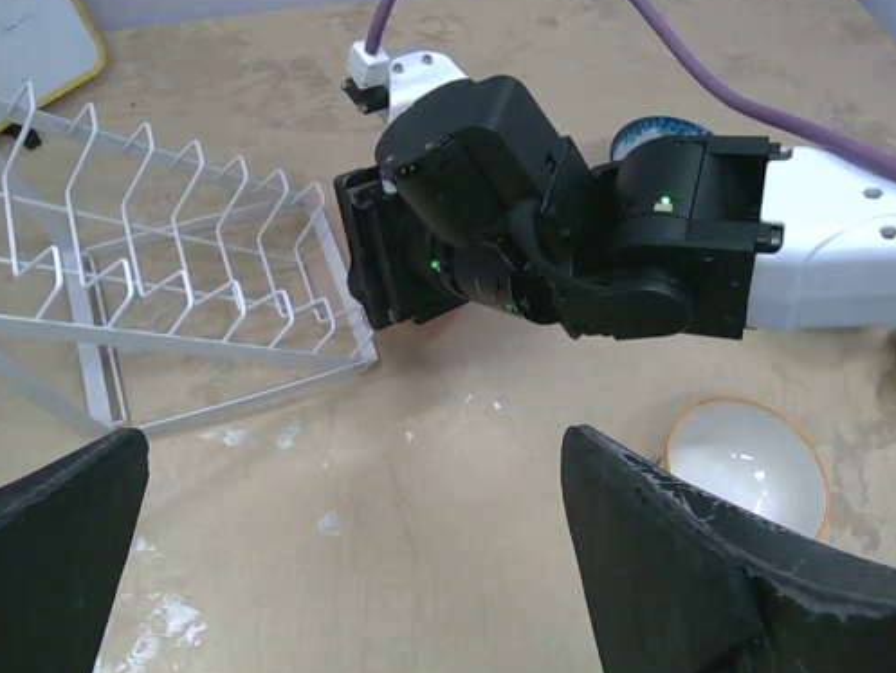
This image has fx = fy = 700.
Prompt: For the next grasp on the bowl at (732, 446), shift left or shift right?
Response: right

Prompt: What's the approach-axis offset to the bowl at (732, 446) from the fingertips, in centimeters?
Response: 18.9

